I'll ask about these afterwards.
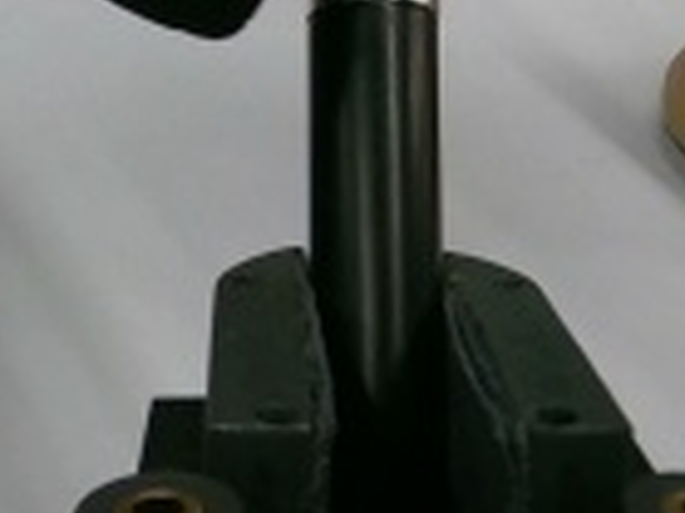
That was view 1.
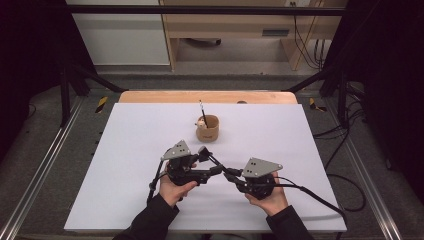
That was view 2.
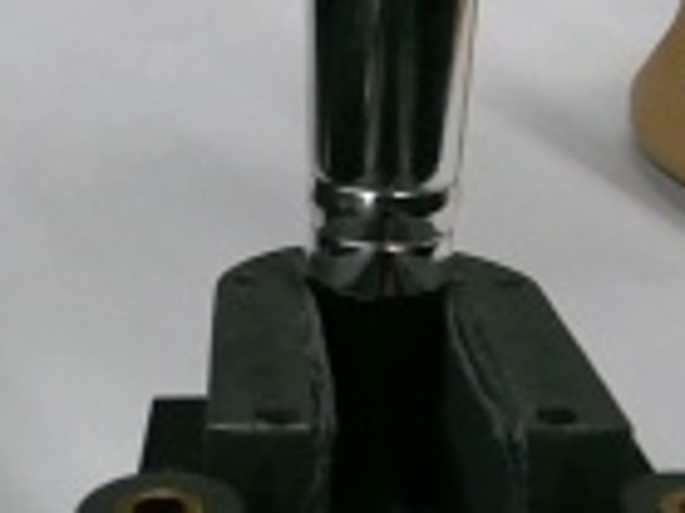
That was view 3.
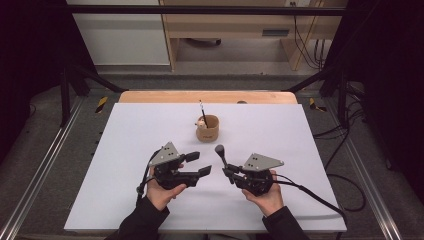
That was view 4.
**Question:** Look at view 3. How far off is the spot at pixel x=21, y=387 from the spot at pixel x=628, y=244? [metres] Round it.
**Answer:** Approximately 0.16m

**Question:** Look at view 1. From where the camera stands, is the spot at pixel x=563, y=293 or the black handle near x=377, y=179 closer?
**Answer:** The black handle near x=377, y=179

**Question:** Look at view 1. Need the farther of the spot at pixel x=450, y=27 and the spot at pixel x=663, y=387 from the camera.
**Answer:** The spot at pixel x=450, y=27

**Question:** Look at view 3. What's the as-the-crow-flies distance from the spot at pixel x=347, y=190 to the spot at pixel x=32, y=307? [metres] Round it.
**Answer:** Approximately 0.20m

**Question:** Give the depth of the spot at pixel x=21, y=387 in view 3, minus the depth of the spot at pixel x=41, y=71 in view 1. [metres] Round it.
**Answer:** -0.05m

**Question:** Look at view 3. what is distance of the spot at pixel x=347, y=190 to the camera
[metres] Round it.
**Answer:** Approximately 0.08m

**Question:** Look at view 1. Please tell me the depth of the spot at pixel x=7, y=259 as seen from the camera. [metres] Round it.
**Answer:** Approximately 0.25m

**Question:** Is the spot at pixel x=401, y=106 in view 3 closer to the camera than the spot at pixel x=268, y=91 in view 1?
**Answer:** Yes

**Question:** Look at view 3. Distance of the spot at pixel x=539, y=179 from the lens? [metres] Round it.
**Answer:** Approximately 0.30m

